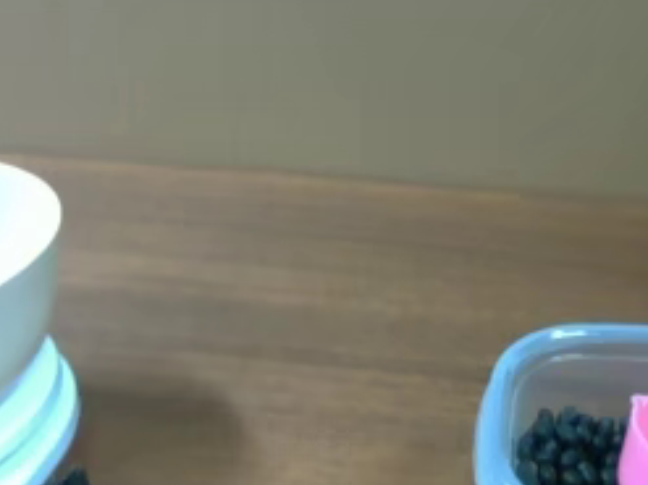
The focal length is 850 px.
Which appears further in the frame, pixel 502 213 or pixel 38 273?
pixel 502 213

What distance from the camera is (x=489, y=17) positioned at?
1.866 ft

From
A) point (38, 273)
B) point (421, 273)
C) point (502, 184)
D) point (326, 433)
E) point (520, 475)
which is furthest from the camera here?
point (502, 184)

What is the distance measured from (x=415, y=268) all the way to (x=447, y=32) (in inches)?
6.87

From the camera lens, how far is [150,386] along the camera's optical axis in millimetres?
431

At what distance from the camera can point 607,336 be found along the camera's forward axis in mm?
319

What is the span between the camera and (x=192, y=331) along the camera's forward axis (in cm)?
47.1

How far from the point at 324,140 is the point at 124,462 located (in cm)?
31.6

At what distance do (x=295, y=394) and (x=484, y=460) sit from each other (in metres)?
0.164

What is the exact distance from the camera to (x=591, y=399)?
1.075 ft

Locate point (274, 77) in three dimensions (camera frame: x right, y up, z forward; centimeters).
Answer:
(-3.3, 11.8, 62.7)

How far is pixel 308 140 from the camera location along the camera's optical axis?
2.112 feet

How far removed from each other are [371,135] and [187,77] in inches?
5.40

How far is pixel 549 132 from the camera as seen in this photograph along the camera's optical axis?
0.595m

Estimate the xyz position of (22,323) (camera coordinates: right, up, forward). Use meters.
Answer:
(-0.106, -0.029, 0.339)

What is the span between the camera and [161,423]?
407 millimetres

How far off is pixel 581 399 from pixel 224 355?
0.636ft

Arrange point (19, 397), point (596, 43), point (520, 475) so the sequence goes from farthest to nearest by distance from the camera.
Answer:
point (596, 43)
point (19, 397)
point (520, 475)

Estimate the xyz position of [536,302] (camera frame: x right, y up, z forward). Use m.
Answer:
(0.122, -0.035, 0.480)

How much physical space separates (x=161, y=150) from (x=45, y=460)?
348 millimetres

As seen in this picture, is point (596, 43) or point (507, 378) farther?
point (596, 43)

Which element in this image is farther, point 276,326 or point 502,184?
point 502,184

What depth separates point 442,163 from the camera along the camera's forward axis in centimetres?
62.6
